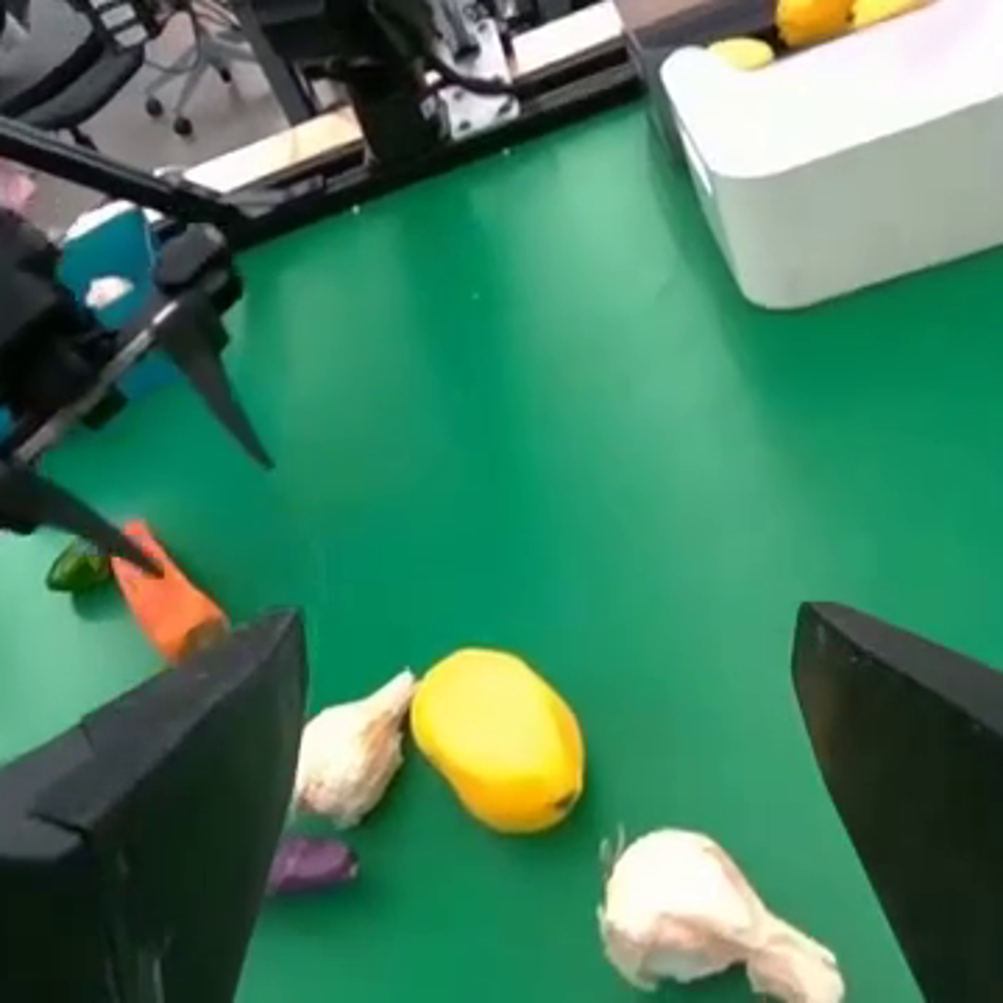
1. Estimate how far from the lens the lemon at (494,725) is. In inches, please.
Around 11.7 inches.
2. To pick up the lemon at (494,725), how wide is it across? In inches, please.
Around 1.8 inches.
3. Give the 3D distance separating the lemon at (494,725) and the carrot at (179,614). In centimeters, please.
Around 17.7 centimeters.
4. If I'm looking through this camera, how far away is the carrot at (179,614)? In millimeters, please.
Around 407 millimeters.
